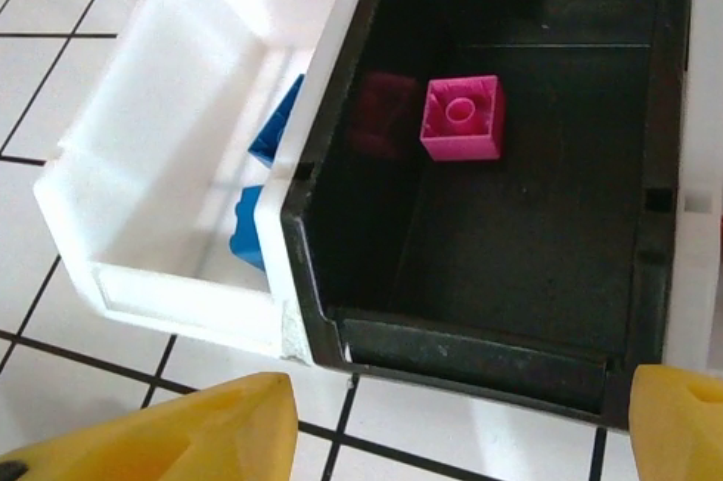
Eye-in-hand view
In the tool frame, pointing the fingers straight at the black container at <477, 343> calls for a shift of 0.8 centimeters right and 5.7 centimeters down.
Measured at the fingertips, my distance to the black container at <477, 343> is 9.6 centimeters.
